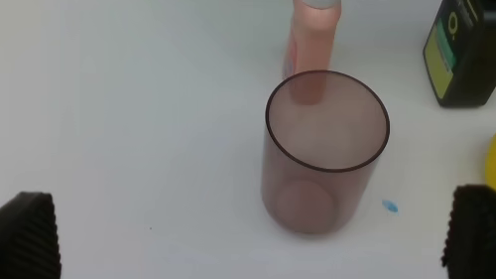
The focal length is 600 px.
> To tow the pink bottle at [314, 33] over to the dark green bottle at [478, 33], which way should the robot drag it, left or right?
right
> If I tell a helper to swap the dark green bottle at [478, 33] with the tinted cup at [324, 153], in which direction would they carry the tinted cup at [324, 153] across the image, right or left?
right
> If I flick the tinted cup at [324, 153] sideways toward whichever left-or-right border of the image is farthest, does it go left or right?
left
